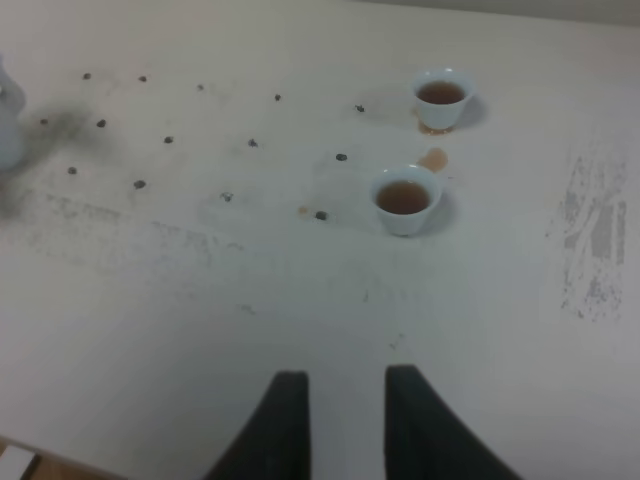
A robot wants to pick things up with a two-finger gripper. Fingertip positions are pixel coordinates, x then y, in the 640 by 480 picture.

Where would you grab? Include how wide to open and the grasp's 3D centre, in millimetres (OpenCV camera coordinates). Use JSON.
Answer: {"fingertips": [[396, 106], [482, 113]], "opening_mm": 76, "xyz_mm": [106, -102, 453]}

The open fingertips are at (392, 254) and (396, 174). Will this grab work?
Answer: Yes

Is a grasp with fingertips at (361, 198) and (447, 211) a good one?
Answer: Yes

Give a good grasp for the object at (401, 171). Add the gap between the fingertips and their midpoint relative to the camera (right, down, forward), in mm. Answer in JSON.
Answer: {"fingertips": [[353, 208], [451, 215]], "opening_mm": 75, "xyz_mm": [63, -8, 388]}

